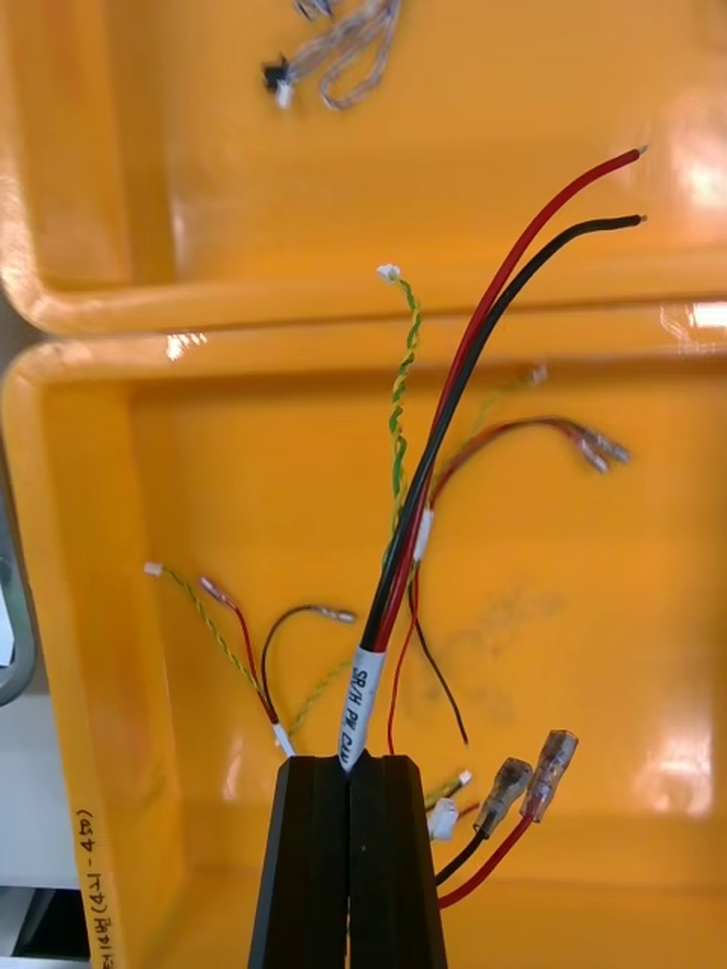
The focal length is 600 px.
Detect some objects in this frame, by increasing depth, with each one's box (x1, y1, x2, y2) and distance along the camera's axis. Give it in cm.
gray cable with connector: [262, 0, 401, 112], 23.8 cm
yellow plastic tray: [0, 0, 727, 335], 26.1 cm
yellow plastic tray: [3, 306, 727, 969], 28.0 cm
yellow green twisted cable: [144, 563, 265, 699], 29.0 cm
yellow green twisted cable: [288, 659, 351, 739], 29.8 cm

